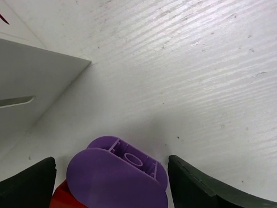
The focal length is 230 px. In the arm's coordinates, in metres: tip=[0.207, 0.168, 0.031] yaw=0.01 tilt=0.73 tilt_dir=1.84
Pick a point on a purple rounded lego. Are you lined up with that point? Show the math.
Purple rounded lego: pixel (118, 184)
Where the gripper would land, going straight down: (111, 161)
Offset right in the image ~ 0.012 m
Offset up in the image ~ -0.003 m
Image right, in the arm's axes = (cos(yaw), sin(yaw)) = (cos(0.01), sin(0.01)) = (1.000, 0.010)
Image up, in the arm's axes = (-sin(yaw), cos(yaw)) = (-0.010, 1.000)
Move = offset right * image right + offset up * image up = 0.012 * (1.000, 0.010) + (-0.003) * (-0.010, 1.000) = (0.012, -0.003) m
New position = tip + move = (0.207, 0.168) + (0.012, -0.003) = (0.219, 0.165) m
Length of the move = sqrt(0.012**2 + (-0.003)**2) = 0.012 m
Lined up (within 0.02 m)? 0.012 < 0.02, so yes
